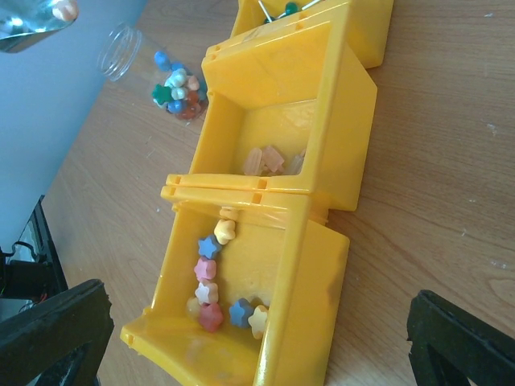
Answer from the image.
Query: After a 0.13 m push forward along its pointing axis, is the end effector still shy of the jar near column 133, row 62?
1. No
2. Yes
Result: 2.
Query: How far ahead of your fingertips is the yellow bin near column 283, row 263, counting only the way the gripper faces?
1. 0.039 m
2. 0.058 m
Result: 2.
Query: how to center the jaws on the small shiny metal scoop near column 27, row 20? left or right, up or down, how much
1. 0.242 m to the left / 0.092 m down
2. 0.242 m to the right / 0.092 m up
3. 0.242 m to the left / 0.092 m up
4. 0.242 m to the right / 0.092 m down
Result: 3.
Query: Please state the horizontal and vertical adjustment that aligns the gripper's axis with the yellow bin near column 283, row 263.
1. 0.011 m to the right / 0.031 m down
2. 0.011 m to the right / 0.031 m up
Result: 1.
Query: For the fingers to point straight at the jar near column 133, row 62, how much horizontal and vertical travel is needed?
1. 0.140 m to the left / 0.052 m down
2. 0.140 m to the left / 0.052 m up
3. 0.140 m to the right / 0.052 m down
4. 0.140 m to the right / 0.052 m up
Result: 2.
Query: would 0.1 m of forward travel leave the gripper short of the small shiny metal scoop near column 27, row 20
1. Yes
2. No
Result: 1.
